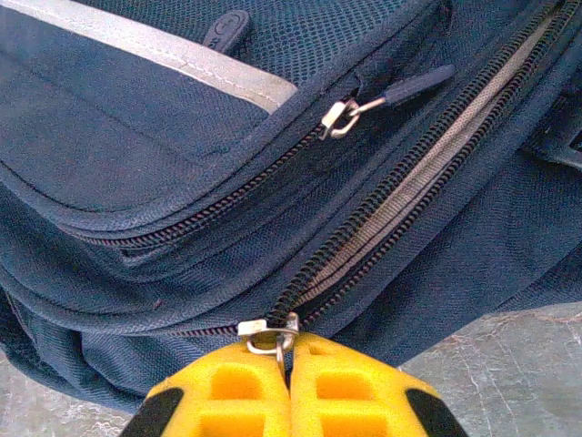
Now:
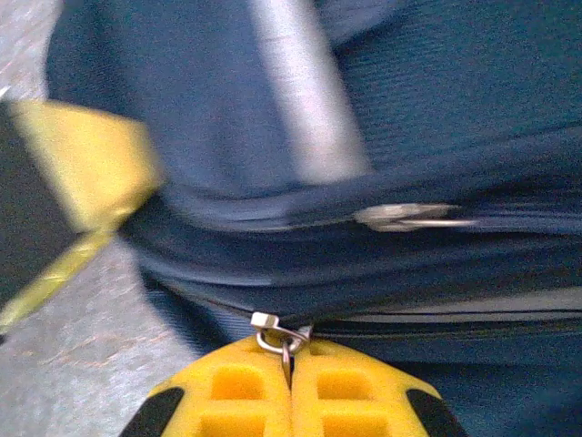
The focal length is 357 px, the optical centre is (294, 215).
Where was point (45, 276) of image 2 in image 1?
out of view
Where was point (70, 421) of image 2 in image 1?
[21, 402]
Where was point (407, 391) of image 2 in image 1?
on the gripper
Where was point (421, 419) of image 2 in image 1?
on the gripper
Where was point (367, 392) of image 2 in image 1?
on the gripper
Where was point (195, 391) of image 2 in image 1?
on the gripper
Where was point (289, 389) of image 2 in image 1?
on the gripper
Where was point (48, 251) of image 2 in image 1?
out of view
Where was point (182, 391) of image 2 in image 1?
on the gripper
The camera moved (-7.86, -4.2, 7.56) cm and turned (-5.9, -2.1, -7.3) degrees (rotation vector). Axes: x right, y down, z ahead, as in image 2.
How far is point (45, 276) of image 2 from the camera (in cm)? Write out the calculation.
In image 1: out of view, so can't triangulate
Depth ≈ 8.4 cm
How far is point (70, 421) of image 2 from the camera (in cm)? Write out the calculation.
In image 1: (21, 402)
Lens distortion: small
Corrected for the turn = (21, 402) rotated by (5.9, 2.1, 7.3) degrees = (34, 321)
Disparity in y = 321 - 421 = -100 px
Pixels from centre = 321 - 215 = 106 px
Depth = (focal length × move down - pixels from centre × move ahead) / disparity = (357 × (-4.2) - 106 × 7.56) / (-100) = (-1499.4 - 801.36) / (-100) = -2300.76 / (-100) = 23.0 cm
